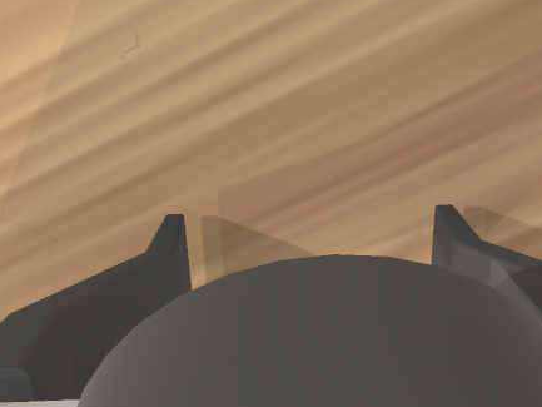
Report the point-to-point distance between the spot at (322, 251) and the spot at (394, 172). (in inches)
1.0

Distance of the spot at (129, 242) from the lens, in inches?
6.1

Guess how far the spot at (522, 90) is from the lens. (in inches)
5.5

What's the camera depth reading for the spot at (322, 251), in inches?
6.2

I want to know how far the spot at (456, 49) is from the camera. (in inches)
5.4

